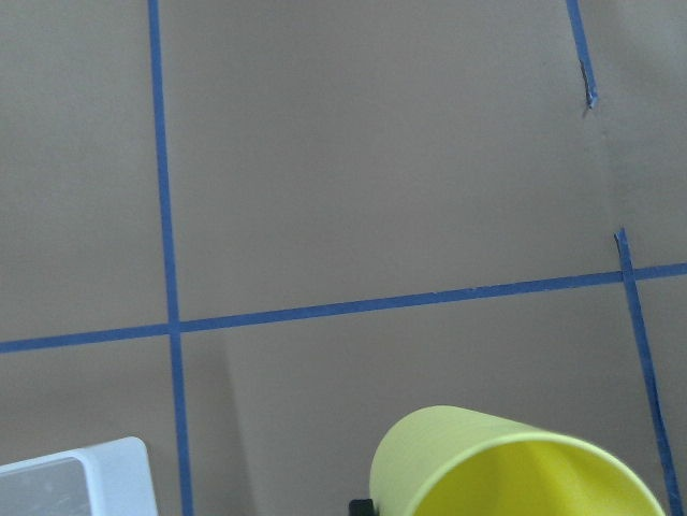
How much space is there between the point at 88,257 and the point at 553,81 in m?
0.454

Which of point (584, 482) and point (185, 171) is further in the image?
point (185, 171)

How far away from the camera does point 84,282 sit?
454 mm

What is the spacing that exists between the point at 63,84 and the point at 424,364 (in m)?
0.432

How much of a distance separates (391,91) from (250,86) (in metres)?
0.132

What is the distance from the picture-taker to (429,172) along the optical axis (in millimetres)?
450

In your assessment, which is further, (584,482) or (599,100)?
(599,100)

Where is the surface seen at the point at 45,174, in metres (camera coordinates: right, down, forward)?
(-0.282, -0.081, 0.470)

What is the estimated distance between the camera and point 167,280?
1.476 feet

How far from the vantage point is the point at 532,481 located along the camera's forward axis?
7.50 inches

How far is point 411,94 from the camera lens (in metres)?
0.462

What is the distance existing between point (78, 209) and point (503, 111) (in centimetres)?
40.2

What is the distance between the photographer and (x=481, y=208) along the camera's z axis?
0.443m

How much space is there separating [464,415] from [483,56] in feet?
1.230

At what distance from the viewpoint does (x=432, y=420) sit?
19.3 cm

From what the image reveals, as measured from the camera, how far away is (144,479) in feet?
1.344

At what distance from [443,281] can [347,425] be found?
0.487 ft

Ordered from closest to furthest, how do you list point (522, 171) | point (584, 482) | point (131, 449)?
point (584, 482) → point (131, 449) → point (522, 171)

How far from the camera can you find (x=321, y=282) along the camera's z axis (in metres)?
0.442

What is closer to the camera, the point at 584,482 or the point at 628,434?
the point at 584,482

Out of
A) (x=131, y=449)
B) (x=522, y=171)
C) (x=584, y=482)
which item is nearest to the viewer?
(x=584, y=482)

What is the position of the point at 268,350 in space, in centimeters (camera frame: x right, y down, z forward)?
(-6.6, 7.9, 43.6)

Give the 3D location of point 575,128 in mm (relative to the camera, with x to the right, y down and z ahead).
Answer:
(208, -119, 448)
